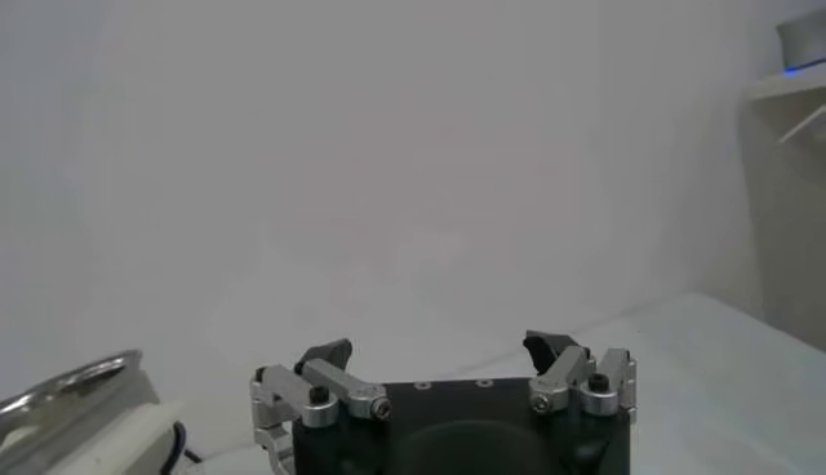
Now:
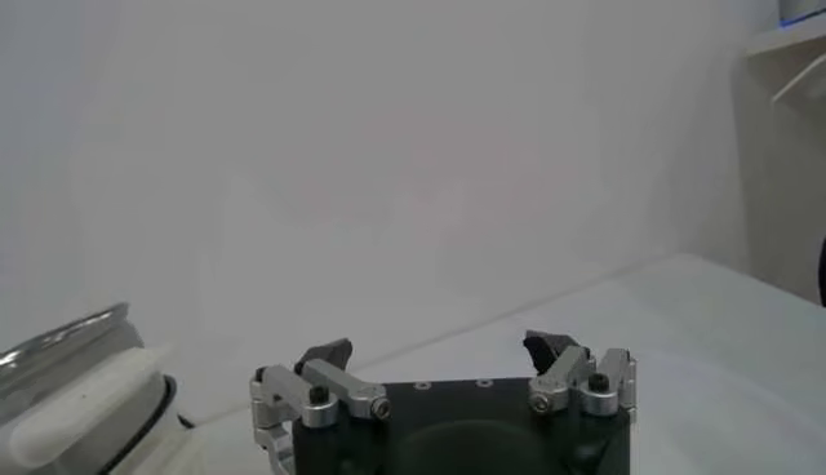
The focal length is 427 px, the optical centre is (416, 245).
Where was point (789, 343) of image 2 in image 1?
[802, 399]
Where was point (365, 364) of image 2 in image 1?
hidden
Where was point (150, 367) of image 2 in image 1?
[164, 424]
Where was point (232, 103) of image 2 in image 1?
[245, 144]
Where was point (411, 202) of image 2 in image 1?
[419, 239]
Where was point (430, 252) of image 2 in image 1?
[438, 289]
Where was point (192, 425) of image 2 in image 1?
[199, 459]
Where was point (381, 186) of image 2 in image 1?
[390, 224]
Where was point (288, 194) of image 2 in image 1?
[298, 231]
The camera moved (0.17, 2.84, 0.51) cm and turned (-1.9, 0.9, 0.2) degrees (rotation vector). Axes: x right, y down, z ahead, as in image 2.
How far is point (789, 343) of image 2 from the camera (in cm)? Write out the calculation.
Same point in image 1: (802, 399)
Lens distortion: small
Corrected for the turn = (802, 399) rotated by (1.9, -0.9, -0.2) degrees = (786, 380)
Shift in y = 380 - 343 = 37 px
Pixels from centre = 380 - 245 = 135 px
Depth = (focal length * move down - pixels from centre * move ahead) / shift = (427 * 2.84 - 135 * 0.51) / 37 = (1212.68 - 68.85) / 37 = 1143.83 / 37 = 30.9 cm
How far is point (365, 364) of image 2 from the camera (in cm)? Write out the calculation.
Same point in image 1: hidden, so can't triangulate
Depth: about 59.3 cm
